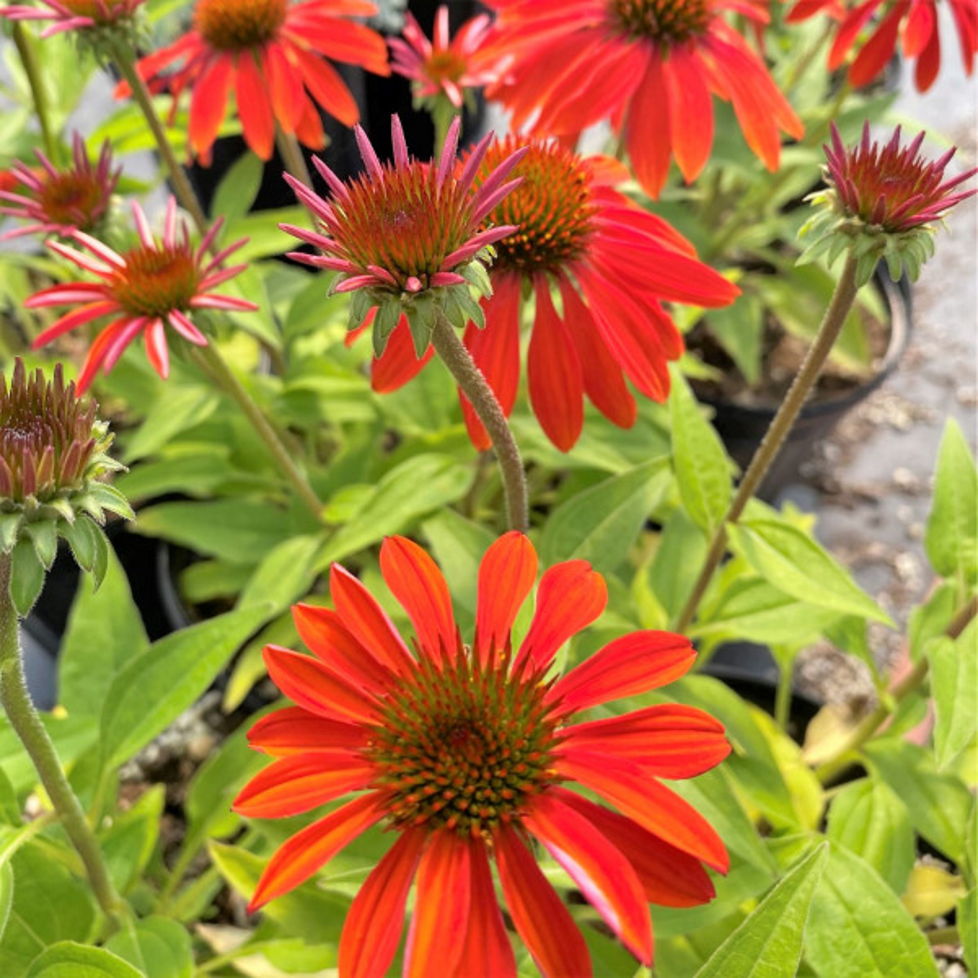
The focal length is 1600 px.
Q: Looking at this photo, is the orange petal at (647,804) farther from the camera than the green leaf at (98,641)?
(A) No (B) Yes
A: (A)
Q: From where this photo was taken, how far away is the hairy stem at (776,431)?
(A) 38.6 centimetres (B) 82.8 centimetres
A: (A)
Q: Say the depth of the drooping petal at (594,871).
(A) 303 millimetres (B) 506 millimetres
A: (A)
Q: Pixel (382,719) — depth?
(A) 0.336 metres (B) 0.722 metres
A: (A)
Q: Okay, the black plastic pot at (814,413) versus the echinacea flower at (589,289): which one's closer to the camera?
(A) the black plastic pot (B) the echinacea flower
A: (B)
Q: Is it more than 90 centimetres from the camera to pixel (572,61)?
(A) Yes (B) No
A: (B)
